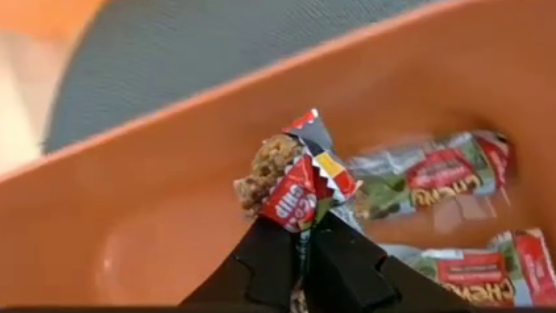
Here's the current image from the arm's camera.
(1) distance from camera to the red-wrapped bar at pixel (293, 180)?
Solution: 9.1 cm.
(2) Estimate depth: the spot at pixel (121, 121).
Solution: 26.8 cm.
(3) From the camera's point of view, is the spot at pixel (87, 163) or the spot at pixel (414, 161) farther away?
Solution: The spot at pixel (414, 161).
